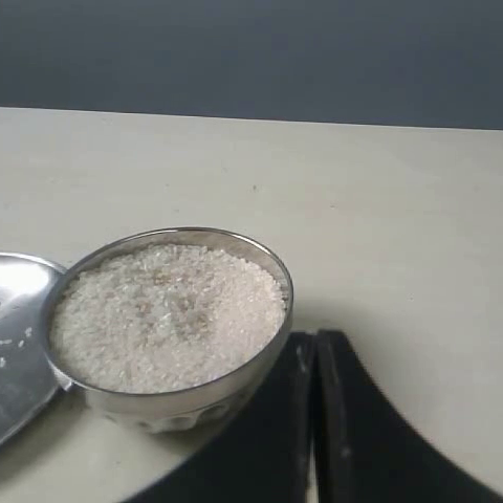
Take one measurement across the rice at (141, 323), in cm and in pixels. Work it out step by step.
True size ≈ 12.5 cm
Endpoints: (52, 344), (280, 291)
Size in pixels = √((280 - 52)² + (344 - 291)²) = 234 px
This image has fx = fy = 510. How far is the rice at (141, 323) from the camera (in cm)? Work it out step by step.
Distance from the camera = focal length × true size / size in pixels = 510 × 12.5 / 234 = 27.2 cm
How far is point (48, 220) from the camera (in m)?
0.468
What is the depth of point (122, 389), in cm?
25.1
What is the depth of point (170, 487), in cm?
6.1
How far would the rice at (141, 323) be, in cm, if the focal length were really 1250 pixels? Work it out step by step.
Distance from the camera = focal length × true size / size in pixels = 1250 × 12.5 / 234 = 66.8 cm
